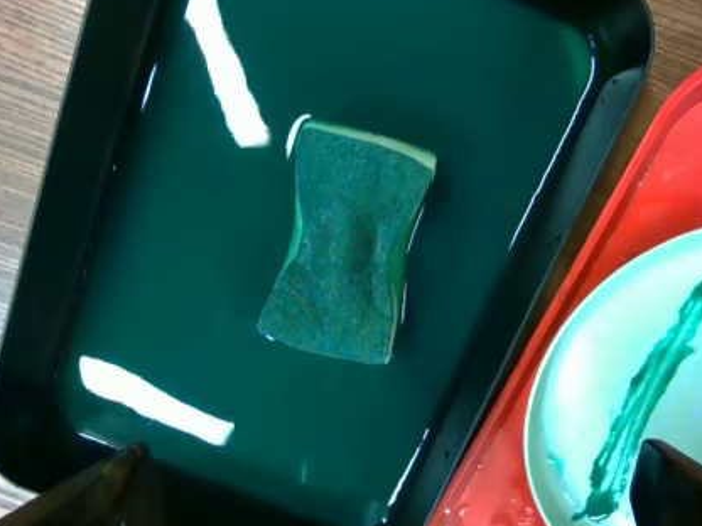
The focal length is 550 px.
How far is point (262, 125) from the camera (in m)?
0.23
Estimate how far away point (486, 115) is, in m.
0.23
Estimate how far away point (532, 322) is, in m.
0.24
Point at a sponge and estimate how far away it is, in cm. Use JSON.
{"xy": [365, 174], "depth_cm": 20.6}
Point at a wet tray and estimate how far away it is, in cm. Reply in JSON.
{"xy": [481, 66], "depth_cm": 22.4}
